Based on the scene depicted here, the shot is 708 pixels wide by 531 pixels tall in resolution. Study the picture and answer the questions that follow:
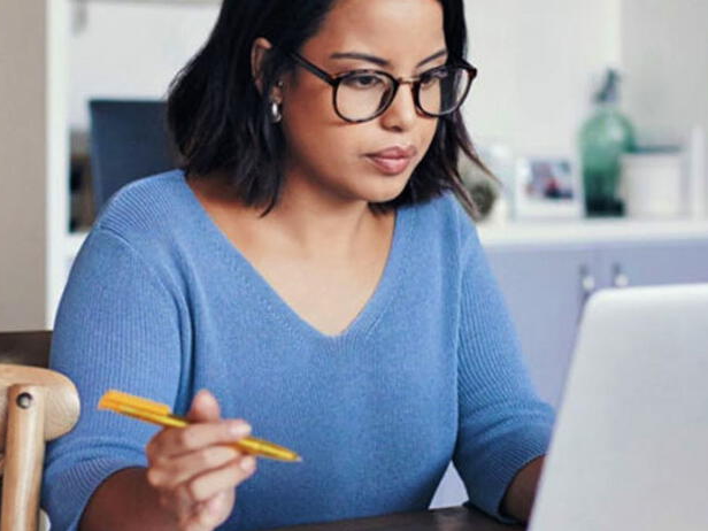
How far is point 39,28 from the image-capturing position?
293cm

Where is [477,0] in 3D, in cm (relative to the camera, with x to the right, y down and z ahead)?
(28, -60, 407)

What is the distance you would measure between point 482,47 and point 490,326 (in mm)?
2332

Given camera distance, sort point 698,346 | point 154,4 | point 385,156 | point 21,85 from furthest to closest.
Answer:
point 154,4
point 21,85
point 385,156
point 698,346

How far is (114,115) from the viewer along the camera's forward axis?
3.25 meters

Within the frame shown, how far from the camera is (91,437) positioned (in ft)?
4.83

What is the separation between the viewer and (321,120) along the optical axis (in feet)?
5.44

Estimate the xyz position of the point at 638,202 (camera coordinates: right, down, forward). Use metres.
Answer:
(0.63, -0.14, 3.98)

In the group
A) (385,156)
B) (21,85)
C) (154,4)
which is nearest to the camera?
(385,156)

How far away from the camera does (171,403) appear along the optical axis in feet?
5.26

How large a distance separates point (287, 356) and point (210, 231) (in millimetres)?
139

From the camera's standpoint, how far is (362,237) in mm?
1801

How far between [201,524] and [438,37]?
661mm

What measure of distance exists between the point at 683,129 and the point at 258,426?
2.55 meters

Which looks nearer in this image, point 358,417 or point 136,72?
point 358,417

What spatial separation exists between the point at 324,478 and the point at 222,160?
330 millimetres

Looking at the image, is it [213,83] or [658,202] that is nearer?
[213,83]

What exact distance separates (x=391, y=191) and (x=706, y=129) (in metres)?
2.46

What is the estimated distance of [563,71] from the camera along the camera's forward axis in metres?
4.21

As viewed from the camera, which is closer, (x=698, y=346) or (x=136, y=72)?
(x=698, y=346)

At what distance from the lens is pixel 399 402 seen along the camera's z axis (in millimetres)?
1733

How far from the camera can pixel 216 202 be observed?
173 cm

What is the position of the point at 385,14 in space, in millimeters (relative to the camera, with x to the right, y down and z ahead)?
(29, -234, 1662)
